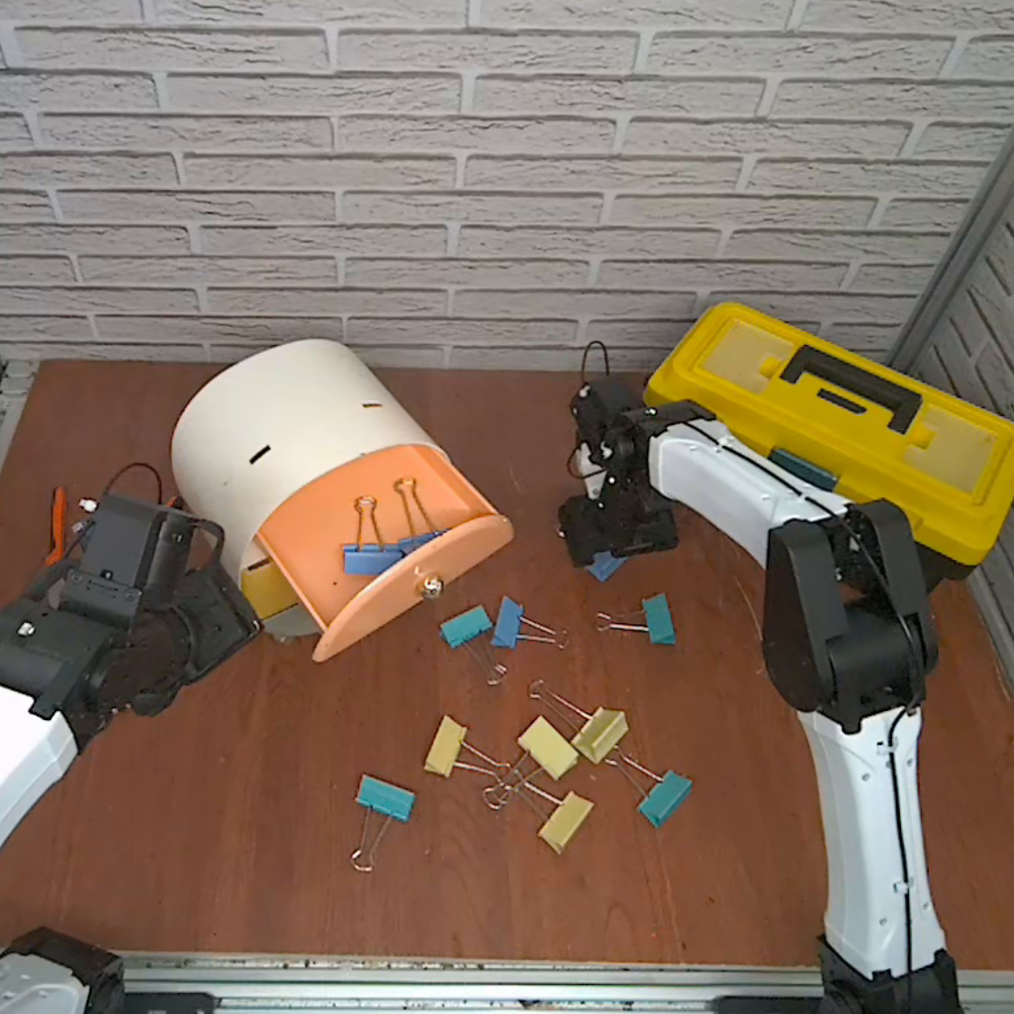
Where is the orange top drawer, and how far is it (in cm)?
(307, 543), 84.3 cm
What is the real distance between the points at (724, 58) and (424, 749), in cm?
74.2
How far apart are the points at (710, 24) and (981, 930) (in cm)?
85.8
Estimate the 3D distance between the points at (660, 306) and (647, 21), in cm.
37.1
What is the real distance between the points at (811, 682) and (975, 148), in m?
0.729
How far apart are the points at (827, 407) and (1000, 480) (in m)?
0.167
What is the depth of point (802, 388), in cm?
98.2
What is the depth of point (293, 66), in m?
0.952
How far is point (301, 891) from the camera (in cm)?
83.3
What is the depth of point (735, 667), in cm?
97.3
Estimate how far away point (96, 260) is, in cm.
114.1
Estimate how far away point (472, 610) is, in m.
0.997
